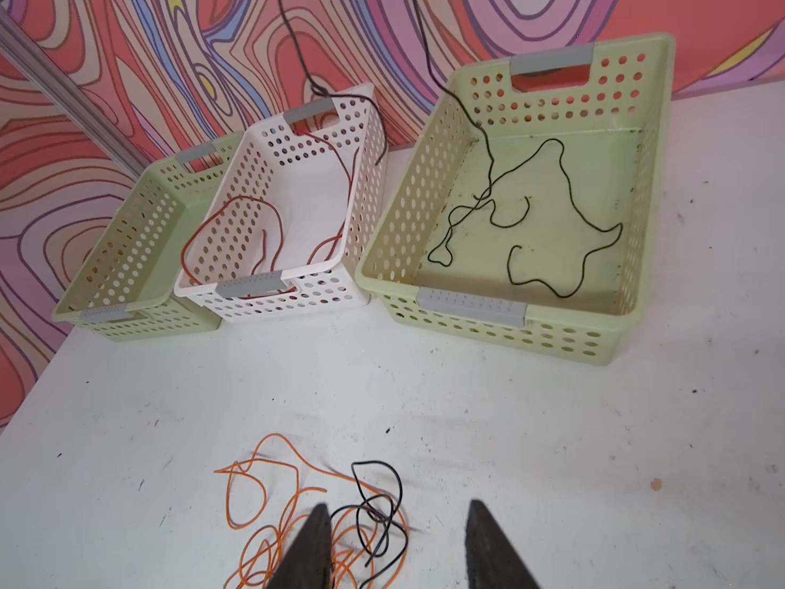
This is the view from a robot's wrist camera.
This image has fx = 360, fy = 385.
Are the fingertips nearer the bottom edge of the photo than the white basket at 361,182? yes
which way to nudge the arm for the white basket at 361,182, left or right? left
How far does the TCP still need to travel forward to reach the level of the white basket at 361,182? 343 mm
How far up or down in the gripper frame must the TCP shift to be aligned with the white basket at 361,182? 35 mm up
